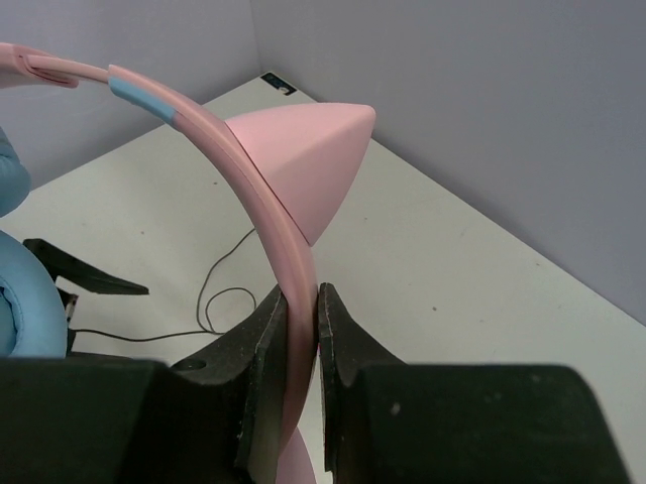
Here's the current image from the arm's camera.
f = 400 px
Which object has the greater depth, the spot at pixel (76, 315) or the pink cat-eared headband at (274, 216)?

The spot at pixel (76, 315)

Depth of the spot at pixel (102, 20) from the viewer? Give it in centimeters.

71.5 cm

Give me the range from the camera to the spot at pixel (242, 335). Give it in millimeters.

95 mm

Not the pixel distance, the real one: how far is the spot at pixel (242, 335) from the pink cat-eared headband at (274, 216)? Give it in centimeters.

3.9 cm

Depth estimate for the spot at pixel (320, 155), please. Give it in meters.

0.126 m

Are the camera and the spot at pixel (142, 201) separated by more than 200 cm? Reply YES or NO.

NO

